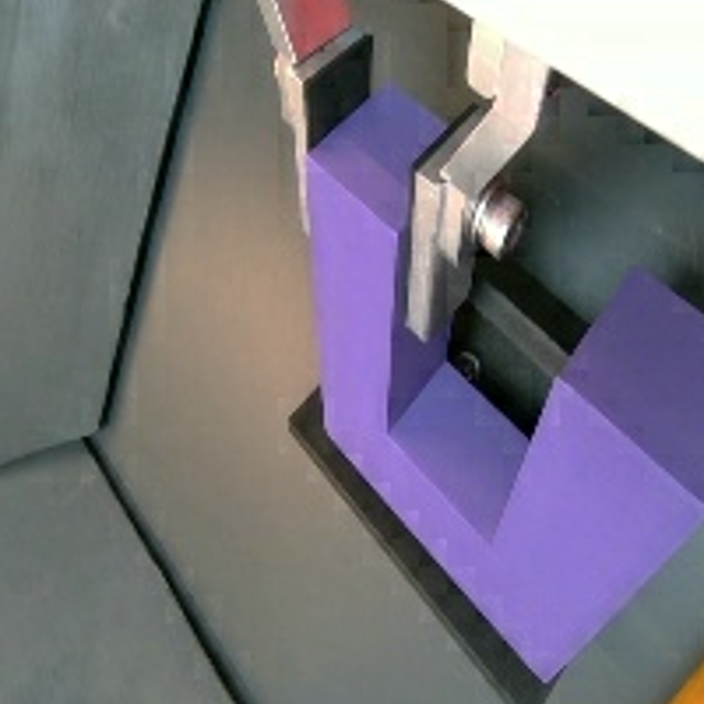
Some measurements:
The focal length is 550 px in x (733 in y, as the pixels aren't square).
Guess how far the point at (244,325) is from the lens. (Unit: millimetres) Maybe 288 millimetres.
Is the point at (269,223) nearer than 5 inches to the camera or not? Nope.
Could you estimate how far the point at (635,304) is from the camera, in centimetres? The point at (635,304) sits about 11.2 centimetres away.
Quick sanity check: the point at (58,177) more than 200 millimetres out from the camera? Yep.
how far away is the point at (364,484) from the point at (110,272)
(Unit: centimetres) Close to 19.9 centimetres.
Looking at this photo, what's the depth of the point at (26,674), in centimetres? 31.9 centimetres.
